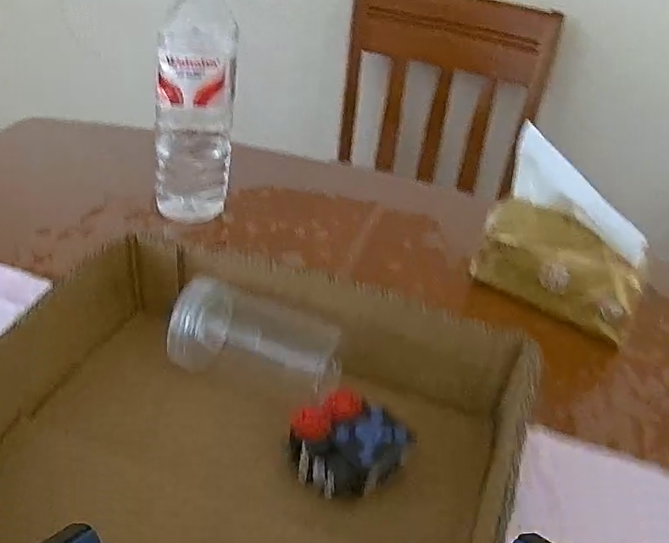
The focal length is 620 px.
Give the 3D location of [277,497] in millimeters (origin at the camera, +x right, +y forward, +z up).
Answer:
(-28, 294, -110)

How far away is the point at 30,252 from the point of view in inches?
18.77

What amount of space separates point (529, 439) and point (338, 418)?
130mm

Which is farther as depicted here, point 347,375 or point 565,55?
point 565,55

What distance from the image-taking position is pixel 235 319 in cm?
33.6

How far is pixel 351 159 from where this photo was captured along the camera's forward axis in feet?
4.188

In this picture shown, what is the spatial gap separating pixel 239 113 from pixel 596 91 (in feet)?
2.432

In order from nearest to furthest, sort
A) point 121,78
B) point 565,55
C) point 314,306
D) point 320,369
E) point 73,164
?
point 320,369 → point 314,306 → point 73,164 → point 565,55 → point 121,78

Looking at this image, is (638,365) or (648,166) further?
(648,166)

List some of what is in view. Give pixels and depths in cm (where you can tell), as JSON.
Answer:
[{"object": "water bottle", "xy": [197, 96]}, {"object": "clear plastic jar", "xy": [253, 339]}, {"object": "gold tissue pack", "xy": [558, 282], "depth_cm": 45.5}]

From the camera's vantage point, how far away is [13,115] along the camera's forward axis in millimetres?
1511

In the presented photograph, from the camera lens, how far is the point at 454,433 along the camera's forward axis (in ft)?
1.127

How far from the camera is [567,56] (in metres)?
1.102

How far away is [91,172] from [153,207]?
0.104 meters

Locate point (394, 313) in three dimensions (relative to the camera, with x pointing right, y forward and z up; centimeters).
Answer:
(3.3, 34.2, -2.3)

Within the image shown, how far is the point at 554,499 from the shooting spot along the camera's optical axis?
32.2cm

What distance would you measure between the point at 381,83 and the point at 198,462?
39.80 inches

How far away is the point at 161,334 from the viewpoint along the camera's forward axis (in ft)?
1.261
